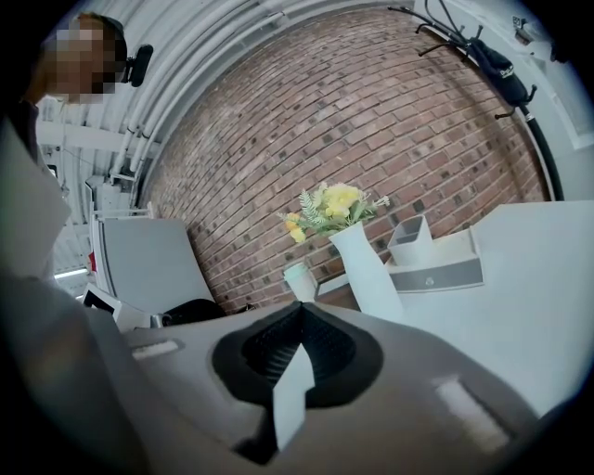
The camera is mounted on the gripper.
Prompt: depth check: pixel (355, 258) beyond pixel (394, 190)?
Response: no

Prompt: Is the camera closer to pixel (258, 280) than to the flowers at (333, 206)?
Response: no

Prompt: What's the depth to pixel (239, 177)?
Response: 0.687 metres

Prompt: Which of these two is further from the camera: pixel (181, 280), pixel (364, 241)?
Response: pixel (181, 280)

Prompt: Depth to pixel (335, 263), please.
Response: 0.569 metres

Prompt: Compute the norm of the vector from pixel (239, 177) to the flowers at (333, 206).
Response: 0.607 metres

